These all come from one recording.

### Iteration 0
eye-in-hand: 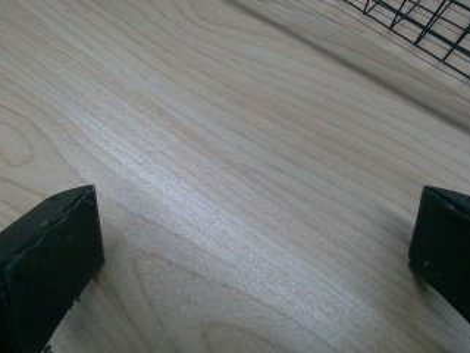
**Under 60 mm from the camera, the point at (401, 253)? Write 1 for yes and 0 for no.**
0

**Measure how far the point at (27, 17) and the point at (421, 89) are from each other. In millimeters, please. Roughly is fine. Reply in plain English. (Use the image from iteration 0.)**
Measured in 3D, the distance from the point at (27, 17) to the point at (421, 89) is 174 mm.


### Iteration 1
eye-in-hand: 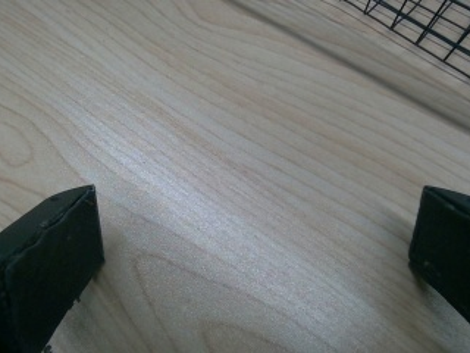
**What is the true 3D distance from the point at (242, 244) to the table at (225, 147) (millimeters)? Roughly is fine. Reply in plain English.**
Measured point to point, the point at (242, 244) and the table at (225, 147) are 35 mm apart.

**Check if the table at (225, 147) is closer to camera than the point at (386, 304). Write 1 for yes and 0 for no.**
0

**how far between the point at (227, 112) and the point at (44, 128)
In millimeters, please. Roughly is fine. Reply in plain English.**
Between the point at (227, 112) and the point at (44, 128), the distance is 68 mm.

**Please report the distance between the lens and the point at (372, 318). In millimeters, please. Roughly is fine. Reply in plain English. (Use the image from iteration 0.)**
Looking through the camera, the point at (372, 318) is about 89 mm away.

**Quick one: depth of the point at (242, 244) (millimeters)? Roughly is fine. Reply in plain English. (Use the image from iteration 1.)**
The point at (242, 244) is at a depth of 98 mm.


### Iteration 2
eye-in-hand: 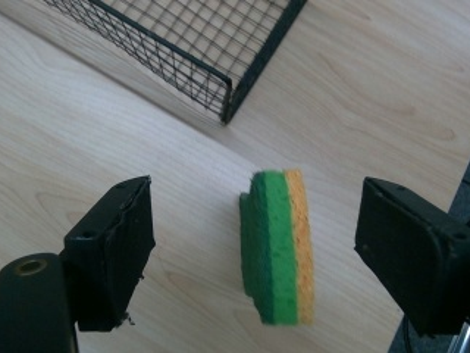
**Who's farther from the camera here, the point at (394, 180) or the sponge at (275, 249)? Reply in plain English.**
In this photo, of the point at (394, 180) and the sponge at (275, 249), the more distant one is the point at (394, 180).

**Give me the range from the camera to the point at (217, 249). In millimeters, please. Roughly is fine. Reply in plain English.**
The estimated depth of the point at (217, 249) from the camera is 248 mm.

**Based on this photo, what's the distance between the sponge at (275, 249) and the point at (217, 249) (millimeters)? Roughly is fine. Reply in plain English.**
From the sponge at (275, 249) to the point at (217, 249) it is 105 mm.

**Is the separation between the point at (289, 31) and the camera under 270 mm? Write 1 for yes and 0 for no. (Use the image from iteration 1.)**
1

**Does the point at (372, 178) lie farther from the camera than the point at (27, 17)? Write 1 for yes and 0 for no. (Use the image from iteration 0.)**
0


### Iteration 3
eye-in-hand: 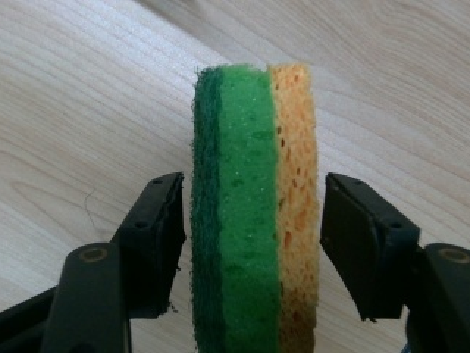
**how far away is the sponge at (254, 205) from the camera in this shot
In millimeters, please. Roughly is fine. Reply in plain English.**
The z-distance from the camera to the sponge at (254, 205) is 64 mm.


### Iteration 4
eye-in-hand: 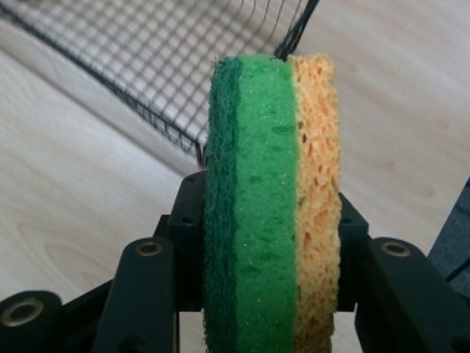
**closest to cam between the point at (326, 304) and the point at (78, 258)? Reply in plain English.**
Of the two, the point at (326, 304) and the point at (78, 258), the one nearest the camera is the point at (326, 304).

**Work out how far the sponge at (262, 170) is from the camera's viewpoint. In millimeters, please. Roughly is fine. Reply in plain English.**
The sponge at (262, 170) appears at a camera distance of 63 mm.

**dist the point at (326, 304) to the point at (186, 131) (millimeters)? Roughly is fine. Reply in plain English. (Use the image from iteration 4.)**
As the crow flies, the point at (326, 304) to the point at (186, 131) is 226 mm.


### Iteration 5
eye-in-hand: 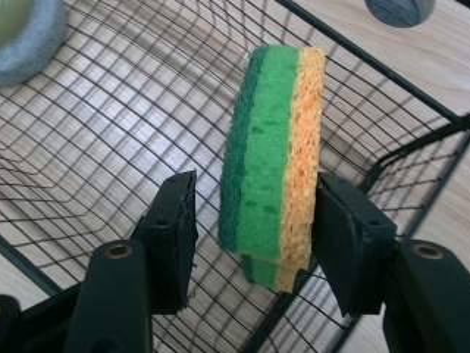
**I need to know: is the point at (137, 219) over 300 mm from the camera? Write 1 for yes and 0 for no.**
0

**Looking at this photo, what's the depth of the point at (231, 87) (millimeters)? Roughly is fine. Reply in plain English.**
Seen from the camera, the point at (231, 87) lies at a depth of 205 mm.

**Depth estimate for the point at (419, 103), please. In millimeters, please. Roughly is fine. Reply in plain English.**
The camera depth at the point at (419, 103) is 208 mm.

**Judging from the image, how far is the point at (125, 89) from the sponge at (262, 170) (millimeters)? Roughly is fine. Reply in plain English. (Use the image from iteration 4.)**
Measured point to point, the point at (125, 89) and the sponge at (262, 170) are 248 mm apart.

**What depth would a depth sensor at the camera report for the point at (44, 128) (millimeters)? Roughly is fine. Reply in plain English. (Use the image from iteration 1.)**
Seen from the camera, the point at (44, 128) lies at a depth of 116 mm.

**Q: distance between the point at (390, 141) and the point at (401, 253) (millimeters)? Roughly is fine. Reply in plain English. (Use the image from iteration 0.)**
Between the point at (390, 141) and the point at (401, 253), the distance is 40 mm.

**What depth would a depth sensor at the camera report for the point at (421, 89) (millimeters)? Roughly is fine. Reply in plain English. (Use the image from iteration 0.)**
The camera depth at the point at (421, 89) is 126 mm.

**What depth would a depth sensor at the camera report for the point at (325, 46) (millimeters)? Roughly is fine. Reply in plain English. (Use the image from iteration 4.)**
The distance between the camera and the point at (325, 46) comes out to 299 mm.

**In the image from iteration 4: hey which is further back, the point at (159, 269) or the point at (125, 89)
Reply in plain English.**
From the camera's viewpoint, the farther of the point at (159, 269) and the point at (125, 89) is the point at (125, 89).

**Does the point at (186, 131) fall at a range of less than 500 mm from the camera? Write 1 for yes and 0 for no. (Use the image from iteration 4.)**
1

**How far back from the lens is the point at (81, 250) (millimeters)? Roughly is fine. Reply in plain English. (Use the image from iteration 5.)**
The depth of the point at (81, 250) is 183 mm.

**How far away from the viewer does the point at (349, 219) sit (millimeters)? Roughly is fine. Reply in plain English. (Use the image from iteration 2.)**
Seen from the camera, the point at (349, 219) lies at a depth of 262 mm.

